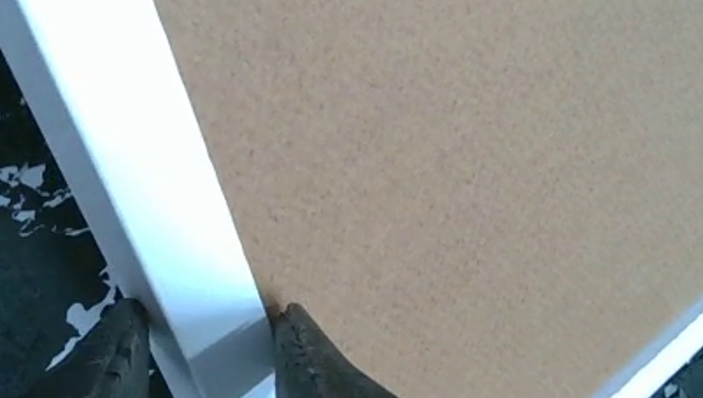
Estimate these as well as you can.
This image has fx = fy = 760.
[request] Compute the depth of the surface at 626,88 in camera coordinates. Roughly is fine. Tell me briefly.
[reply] The distance from the camera to the surface at 626,88 is 25 cm.
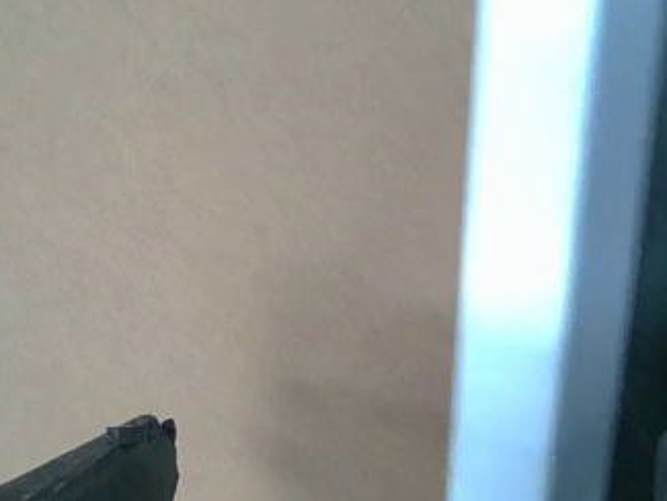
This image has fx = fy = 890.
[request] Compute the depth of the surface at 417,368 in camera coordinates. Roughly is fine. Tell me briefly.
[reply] The distance from the camera to the surface at 417,368 is 16 cm.
